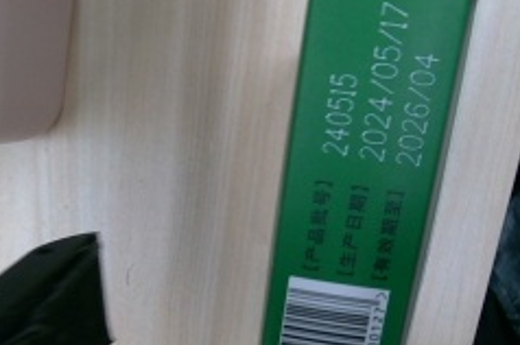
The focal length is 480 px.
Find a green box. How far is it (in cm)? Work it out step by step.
Location: (372, 186)
Opposite edges: (285, 178), (431, 208)
Apparent size = sqrt((431 - 285)^2 + (208 - 178)^2) = 149 px
Real size: about 2.6 cm
Depth = focal length * real size / apparent size = 480 * 2.6 / 149 = 8.4 cm
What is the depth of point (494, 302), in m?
0.281
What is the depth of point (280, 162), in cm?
22.3
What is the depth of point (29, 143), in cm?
22.2
